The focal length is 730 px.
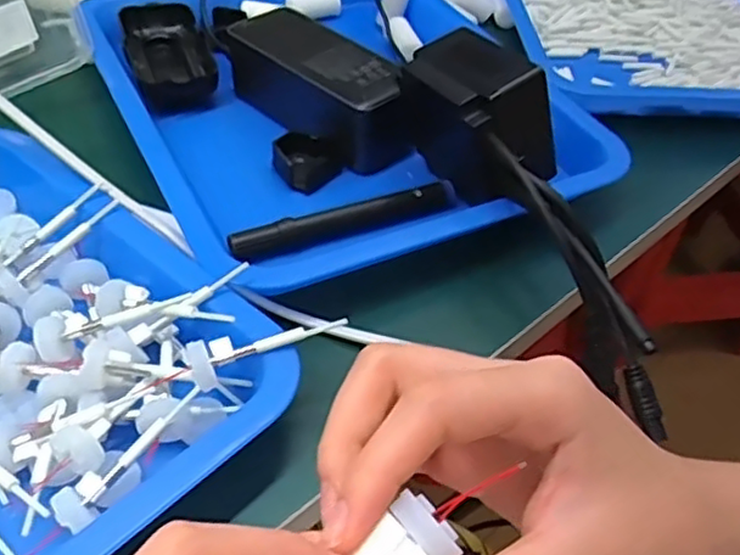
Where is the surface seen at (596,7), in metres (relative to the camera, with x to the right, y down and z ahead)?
(0.191, -0.227, 0.604)

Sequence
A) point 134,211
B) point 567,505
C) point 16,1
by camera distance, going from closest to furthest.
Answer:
1. point 567,505
2. point 134,211
3. point 16,1

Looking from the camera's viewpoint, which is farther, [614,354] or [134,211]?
[134,211]

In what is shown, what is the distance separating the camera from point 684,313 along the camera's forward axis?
131.4cm

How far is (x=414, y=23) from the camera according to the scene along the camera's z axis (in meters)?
0.564

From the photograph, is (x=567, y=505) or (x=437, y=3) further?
(x=437, y=3)

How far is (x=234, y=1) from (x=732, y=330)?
3.795 feet

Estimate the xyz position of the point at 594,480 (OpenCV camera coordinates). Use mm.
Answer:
(62, 56, 197)

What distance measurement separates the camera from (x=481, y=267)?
0.390 metres

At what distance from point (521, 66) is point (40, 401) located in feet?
0.887

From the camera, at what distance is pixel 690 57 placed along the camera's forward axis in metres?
0.557

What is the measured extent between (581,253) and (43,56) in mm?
365

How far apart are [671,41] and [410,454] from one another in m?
0.511

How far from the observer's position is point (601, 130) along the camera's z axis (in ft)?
1.438

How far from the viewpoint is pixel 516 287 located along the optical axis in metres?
0.383

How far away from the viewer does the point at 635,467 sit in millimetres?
202

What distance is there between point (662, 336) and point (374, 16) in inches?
38.29

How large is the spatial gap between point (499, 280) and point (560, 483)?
197 millimetres

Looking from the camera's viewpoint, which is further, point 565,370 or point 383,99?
point 383,99

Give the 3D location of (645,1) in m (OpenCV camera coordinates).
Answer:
(0.235, -0.235, 0.611)

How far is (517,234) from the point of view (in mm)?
385

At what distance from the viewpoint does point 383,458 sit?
0.178 meters

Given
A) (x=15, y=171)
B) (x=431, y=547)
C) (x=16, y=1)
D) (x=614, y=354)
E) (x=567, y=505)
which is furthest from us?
(x=16, y=1)
